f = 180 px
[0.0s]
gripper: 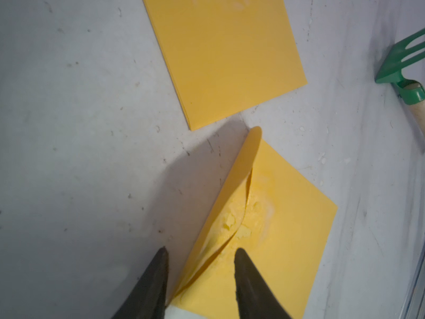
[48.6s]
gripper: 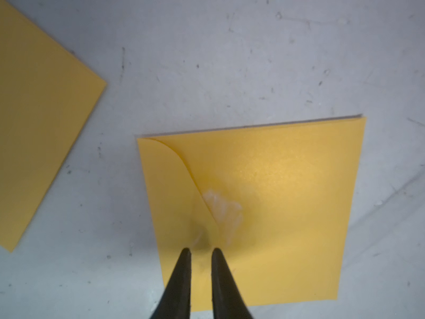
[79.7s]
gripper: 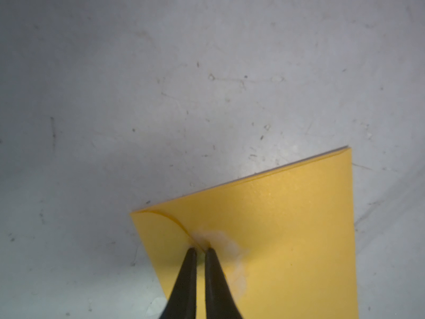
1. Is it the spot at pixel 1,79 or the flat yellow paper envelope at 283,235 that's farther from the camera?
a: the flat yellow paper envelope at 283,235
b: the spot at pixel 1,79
a
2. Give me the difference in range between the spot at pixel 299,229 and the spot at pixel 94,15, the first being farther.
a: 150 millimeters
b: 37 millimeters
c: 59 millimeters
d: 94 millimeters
b
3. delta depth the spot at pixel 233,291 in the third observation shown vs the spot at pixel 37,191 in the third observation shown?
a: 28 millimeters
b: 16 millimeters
a
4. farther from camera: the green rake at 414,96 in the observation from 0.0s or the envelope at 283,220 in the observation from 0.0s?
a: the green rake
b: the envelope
a
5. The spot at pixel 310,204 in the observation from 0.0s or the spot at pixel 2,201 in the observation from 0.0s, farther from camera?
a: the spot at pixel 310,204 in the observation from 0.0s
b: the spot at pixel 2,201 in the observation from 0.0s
a
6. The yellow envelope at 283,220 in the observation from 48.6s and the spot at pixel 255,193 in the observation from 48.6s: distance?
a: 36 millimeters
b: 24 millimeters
b
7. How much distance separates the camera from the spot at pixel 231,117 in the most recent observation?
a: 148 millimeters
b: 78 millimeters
b
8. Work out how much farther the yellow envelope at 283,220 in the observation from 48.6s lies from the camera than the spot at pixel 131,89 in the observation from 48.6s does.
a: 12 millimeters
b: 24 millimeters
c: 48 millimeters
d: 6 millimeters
b
